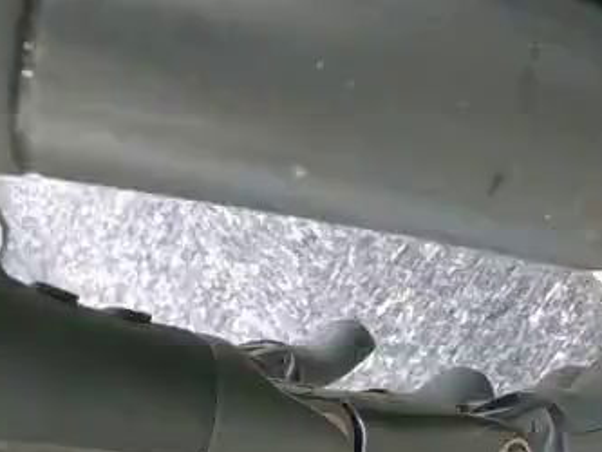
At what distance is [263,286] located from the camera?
0.914m

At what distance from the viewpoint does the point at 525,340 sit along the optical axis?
69.1 centimetres

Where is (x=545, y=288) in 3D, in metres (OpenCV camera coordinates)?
(0.218, 0.057, 0.679)

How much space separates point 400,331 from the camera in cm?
78.5

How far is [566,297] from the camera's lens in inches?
26.18

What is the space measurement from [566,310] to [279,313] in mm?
343

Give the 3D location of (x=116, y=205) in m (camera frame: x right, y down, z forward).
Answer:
(-0.234, -0.029, 1.089)

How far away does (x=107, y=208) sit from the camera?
110.0 centimetres

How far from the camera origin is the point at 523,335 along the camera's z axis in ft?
2.270

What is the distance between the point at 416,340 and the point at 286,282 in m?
0.181

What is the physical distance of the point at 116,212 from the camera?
1.088 metres

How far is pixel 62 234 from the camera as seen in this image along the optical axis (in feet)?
3.819

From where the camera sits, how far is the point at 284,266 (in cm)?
89.2

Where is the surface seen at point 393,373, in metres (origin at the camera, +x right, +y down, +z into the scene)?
(0.094, 0.147, 0.788)
